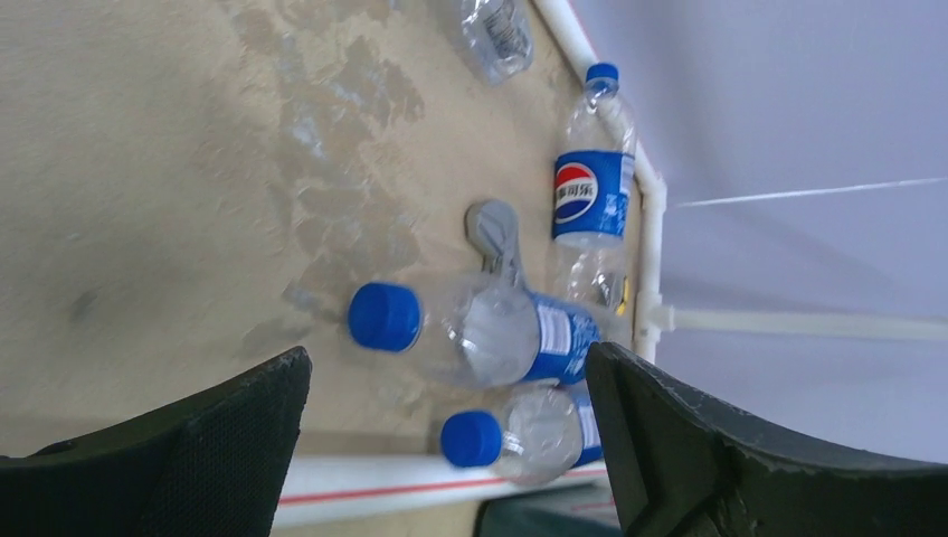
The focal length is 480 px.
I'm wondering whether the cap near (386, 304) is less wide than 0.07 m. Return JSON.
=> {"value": true}
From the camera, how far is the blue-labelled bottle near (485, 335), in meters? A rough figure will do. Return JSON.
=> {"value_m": 0.25}
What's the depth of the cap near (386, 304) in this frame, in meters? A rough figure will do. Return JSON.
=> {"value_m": 0.21}
